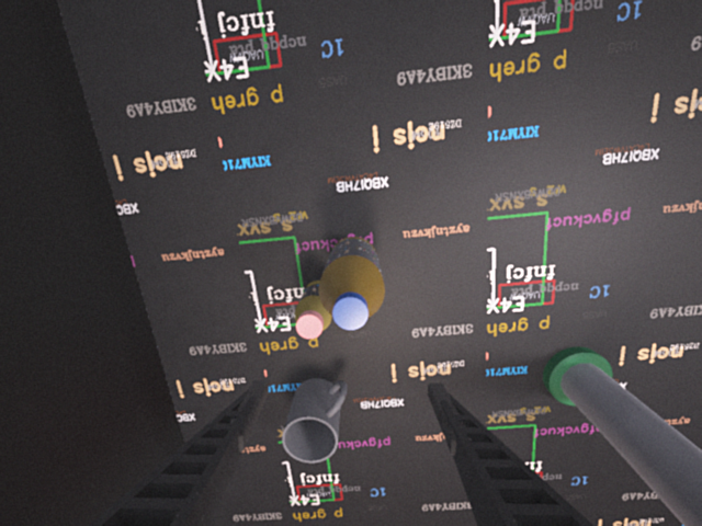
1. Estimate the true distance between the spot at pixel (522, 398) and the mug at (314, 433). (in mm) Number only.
327
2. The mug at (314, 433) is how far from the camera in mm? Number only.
482
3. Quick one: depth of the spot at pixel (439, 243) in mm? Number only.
436
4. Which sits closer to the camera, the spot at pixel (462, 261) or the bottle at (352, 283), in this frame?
bottle at (352, 283)
